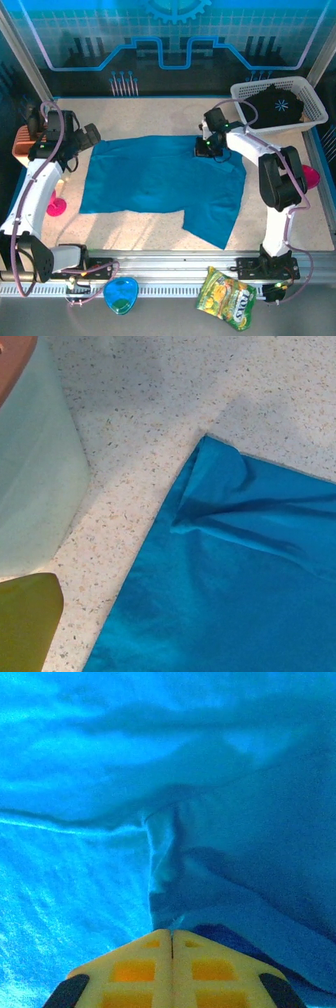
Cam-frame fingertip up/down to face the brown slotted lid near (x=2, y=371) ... up
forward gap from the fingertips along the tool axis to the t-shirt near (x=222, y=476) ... 22.7 cm
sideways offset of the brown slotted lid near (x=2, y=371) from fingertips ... left 8.1 cm
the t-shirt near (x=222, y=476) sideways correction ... right 0.3 cm
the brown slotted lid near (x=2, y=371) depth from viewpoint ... 11.7 cm
